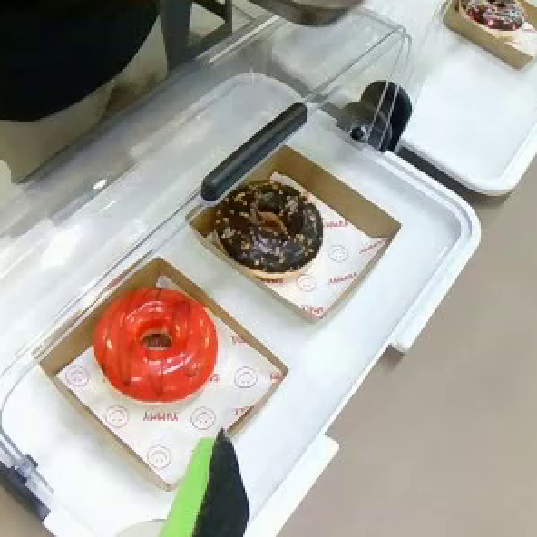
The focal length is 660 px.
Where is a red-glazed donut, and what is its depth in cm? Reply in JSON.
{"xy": [155, 340], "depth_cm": 49.8}
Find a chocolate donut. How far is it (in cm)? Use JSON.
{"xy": [269, 227], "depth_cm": 58.8}
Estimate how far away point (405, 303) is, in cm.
62.6
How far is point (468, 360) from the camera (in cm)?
62.9
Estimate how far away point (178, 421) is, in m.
0.47
